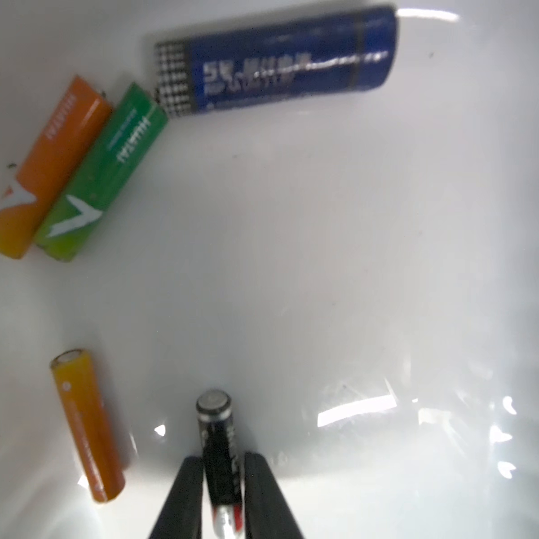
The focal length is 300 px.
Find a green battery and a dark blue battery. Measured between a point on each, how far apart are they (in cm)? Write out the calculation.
Green battery: at (137, 122), depth ≈ 6.6 cm
Dark blue battery: at (332, 53), depth ≈ 6.0 cm
Offset across the image ≈ 4.2 cm
Depth offset = 6.6 − 6.0 = 0.6 cm
Straight-line distance = √(offset across the image² + depth offset²) = √(4.2² + 0.6²) = 4.2 cm
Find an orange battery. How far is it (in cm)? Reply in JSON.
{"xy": [83, 111], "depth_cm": 6.6}
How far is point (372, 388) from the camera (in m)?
0.085
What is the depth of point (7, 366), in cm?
8.9
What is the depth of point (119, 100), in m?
0.068
